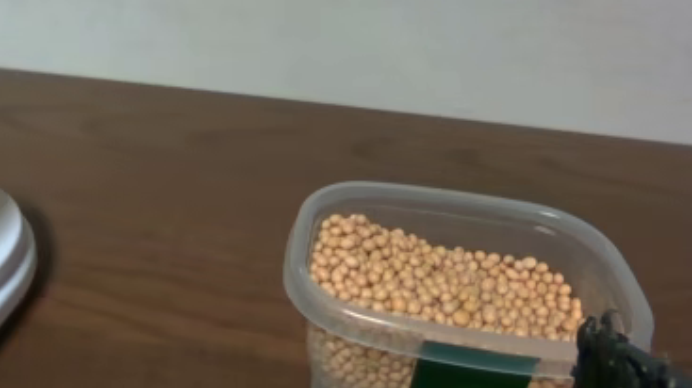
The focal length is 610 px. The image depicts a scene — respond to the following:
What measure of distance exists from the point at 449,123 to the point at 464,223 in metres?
0.27

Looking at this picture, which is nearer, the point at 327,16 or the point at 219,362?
the point at 219,362

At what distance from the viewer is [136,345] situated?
0.31m

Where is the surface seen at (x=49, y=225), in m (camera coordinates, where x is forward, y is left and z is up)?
(0.390, 0.200, -0.021)

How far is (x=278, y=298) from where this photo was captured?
35.8cm

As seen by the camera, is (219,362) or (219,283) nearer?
(219,362)

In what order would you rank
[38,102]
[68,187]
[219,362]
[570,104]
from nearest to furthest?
[219,362] → [68,187] → [38,102] → [570,104]

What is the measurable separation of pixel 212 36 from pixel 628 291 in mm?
424

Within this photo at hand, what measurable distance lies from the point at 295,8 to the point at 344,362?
14.70 inches

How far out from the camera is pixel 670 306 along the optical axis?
399 mm

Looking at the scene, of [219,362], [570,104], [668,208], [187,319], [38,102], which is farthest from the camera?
[570,104]

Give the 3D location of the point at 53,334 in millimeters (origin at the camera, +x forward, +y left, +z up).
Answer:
(311, 157, -76)

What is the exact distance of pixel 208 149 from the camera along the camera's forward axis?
1.641ft

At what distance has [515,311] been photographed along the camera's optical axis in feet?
0.98

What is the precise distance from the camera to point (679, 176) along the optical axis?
55.1cm

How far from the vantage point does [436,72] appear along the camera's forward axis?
58.1 centimetres

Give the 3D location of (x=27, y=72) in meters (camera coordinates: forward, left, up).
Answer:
(0.599, 0.334, 0.128)

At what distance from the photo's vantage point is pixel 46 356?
0.974 ft

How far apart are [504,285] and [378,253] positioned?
6.4 cm

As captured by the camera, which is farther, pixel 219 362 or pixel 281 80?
pixel 281 80

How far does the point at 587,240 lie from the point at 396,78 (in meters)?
0.30

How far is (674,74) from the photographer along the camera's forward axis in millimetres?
574

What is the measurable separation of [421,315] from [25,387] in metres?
0.19
